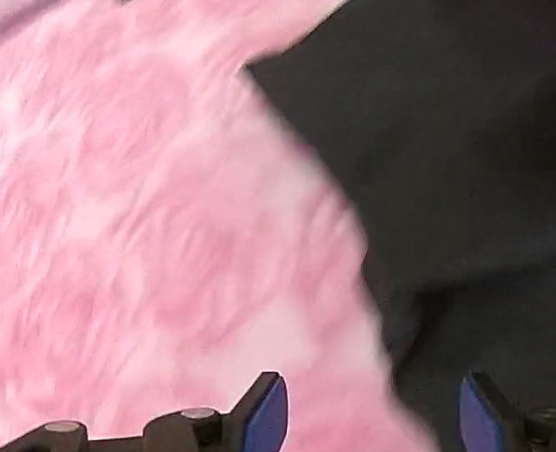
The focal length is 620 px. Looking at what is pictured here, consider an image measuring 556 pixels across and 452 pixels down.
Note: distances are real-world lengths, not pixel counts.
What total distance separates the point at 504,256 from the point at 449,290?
0.027 meters

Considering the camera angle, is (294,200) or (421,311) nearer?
(421,311)

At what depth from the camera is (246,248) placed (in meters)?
0.315

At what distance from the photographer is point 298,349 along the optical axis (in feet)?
0.889

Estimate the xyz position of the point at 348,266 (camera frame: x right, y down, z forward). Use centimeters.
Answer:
(3.2, 1.8, 28.0)

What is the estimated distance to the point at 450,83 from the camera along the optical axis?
302mm

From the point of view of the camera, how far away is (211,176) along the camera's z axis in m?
0.356

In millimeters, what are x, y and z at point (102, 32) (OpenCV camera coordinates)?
(-158, -168, 514)

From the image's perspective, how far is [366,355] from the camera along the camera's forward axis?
25.3cm

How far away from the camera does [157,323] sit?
31.8cm

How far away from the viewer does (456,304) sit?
0.243 metres

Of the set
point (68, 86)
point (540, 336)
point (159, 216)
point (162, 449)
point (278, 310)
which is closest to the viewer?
point (162, 449)

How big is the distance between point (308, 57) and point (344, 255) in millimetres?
138

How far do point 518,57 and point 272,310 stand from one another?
0.174 meters

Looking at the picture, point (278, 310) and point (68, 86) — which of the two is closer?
point (278, 310)

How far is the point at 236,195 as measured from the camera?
1.108ft

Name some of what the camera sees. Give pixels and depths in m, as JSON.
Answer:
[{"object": "pink bedspread", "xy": [56, 221], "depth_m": 0.404}]

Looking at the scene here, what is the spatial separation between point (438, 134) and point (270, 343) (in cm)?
12.6
